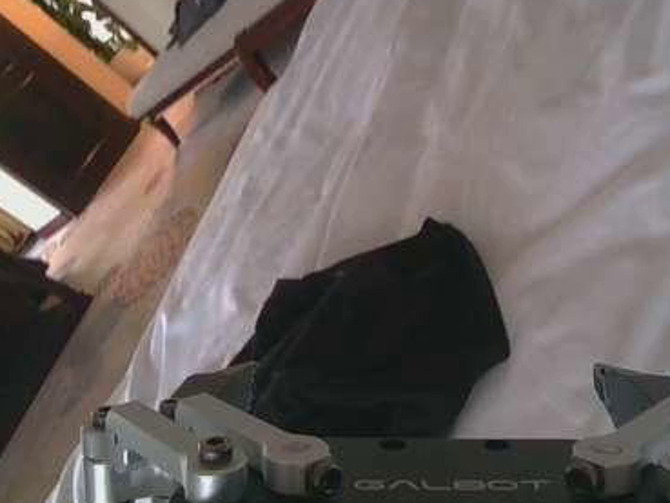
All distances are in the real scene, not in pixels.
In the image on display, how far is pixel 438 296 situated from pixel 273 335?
21.2 centimetres

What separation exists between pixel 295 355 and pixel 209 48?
3.33 meters

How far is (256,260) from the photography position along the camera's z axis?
866mm

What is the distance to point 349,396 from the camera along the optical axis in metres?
0.48

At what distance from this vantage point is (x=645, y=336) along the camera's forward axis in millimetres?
419

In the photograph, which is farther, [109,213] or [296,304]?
[109,213]

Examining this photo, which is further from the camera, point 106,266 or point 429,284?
point 106,266

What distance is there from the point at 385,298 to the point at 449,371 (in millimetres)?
81

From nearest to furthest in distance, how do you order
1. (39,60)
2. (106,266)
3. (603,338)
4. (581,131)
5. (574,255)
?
(603,338) → (574,255) → (581,131) → (106,266) → (39,60)

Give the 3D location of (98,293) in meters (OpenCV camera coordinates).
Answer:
(-1.139, 0.200, 3.565)

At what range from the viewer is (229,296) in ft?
2.82

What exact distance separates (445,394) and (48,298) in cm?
350.9

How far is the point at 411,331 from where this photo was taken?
513 millimetres

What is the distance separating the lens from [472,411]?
18.90 inches

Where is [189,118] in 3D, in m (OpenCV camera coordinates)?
(-0.892, -0.823, 4.448)

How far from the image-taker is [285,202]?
914 mm

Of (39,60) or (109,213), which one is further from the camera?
(39,60)

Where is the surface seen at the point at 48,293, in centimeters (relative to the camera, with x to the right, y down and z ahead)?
(-141.3, 20.3, 365.0)

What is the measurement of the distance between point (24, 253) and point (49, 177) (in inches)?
25.82

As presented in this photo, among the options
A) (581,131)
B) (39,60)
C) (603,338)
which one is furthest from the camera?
(39,60)

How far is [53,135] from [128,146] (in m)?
0.50

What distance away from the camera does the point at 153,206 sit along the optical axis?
3.84 metres

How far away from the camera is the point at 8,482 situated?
114.17 inches
